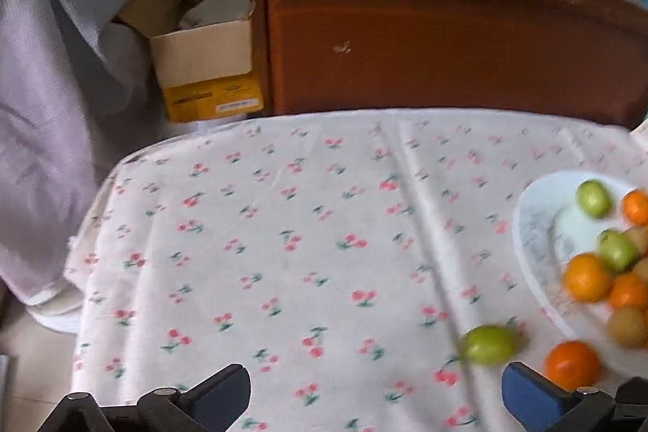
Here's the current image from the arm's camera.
If something struck the orange seen at x=572, y=364 on its right as seen in the photo, would the orange seen at x=572, y=364 move toward the middle or the edge of the frame? the middle
Suppose the picture is rotated 270 degrees counterclockwise. Is the green fruit seen at x=490, y=345 then in the bottom or top half? bottom
Is the cardboard box seen at x=204, y=60 more or less of a hazard to an arm working on the left side of the view than to one on the right? more
